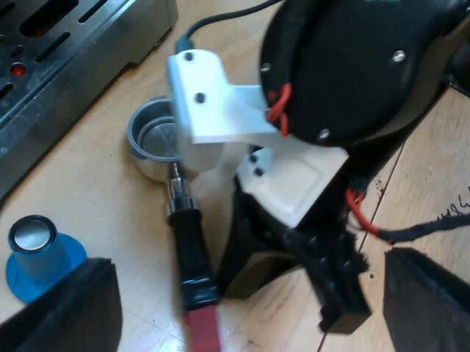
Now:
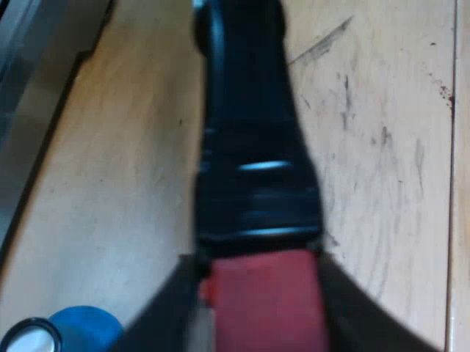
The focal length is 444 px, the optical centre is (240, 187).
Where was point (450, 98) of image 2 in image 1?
[381, 190]
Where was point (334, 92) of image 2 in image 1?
hidden
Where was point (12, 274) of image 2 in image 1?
[21, 197]
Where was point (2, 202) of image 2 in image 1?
[39, 141]
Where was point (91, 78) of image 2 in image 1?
[130, 82]
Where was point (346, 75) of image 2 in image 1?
hidden
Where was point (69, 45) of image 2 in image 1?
[125, 54]
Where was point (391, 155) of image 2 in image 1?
hidden
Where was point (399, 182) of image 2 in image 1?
hidden
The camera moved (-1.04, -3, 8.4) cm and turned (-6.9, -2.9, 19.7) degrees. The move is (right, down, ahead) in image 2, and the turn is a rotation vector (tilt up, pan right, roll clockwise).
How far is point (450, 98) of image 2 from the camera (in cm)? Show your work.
Match in image 1: (381, 190)
Lens distortion: small
Corrected for the turn = (381, 190) rotated by (6.9, 2.9, -19.7) degrees = (391, 84)
Shift in x = 391 - 450 = -59 px
Pixels from centre = 391 - 240 = 151 px
Depth = (focal length * move right - pixels from centre * move ahead) / shift = (444 * (-1.04) - 151 * 8.4) / (-59) = (-461.76 - 1268.4) / (-59) = -1730.16 / (-59) = 29.3 cm
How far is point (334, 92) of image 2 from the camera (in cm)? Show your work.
Match in image 1: hidden, so can't triangulate
Depth ~ 30.1 cm
